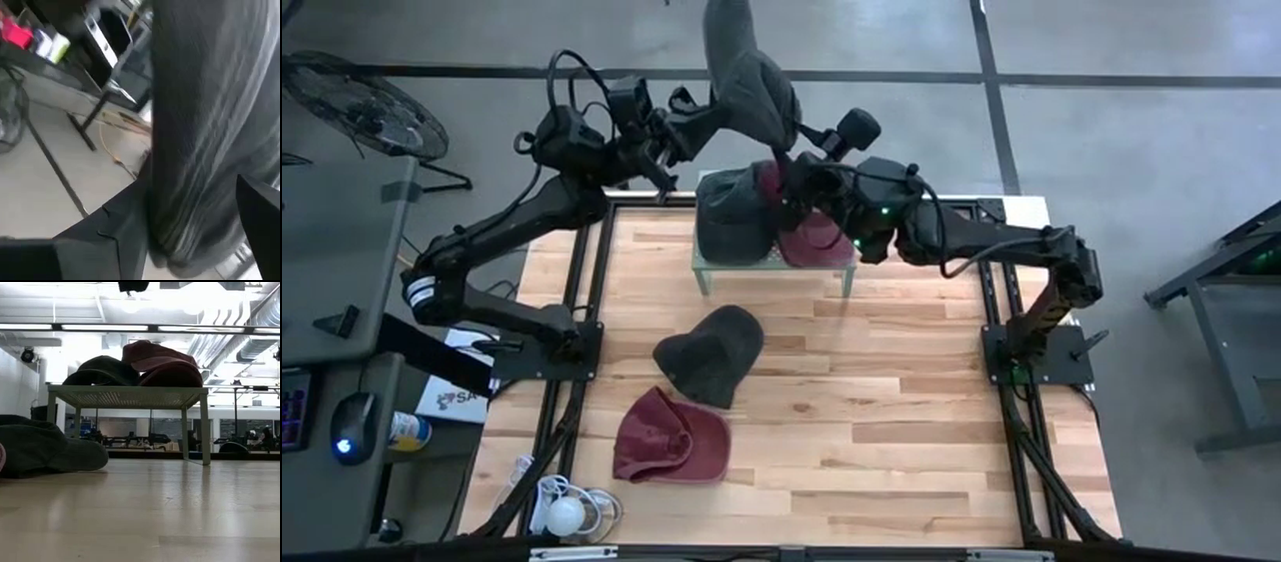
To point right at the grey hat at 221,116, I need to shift 0.6 centimeters to the right and 3.2 centimeters up.
